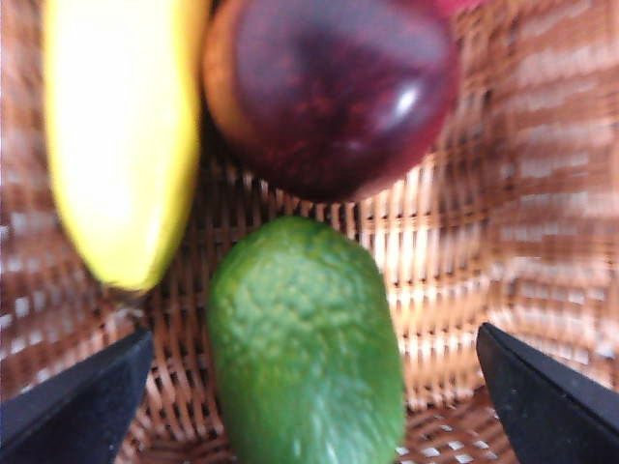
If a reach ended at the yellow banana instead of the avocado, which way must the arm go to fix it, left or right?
Right.

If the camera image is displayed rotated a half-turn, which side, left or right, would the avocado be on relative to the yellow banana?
Left.

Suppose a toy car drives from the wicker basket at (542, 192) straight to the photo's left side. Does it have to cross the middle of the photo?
Yes.

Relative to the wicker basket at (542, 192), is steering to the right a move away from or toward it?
Toward.

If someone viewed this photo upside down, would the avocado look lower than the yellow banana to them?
No.

